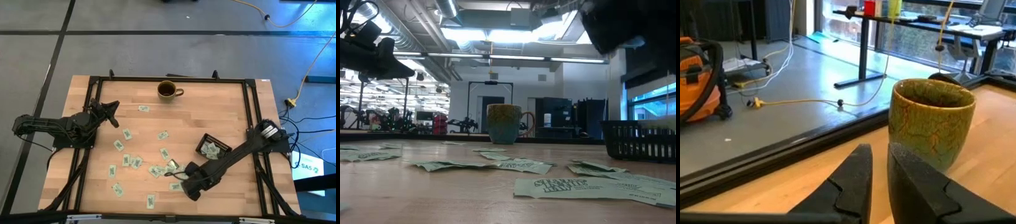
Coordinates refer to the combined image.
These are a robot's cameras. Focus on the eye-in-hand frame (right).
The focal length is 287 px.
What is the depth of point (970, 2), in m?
3.391
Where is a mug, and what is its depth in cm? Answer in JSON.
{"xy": [931, 119], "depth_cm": 31.7}
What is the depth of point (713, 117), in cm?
246.2
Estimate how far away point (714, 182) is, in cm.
33.6
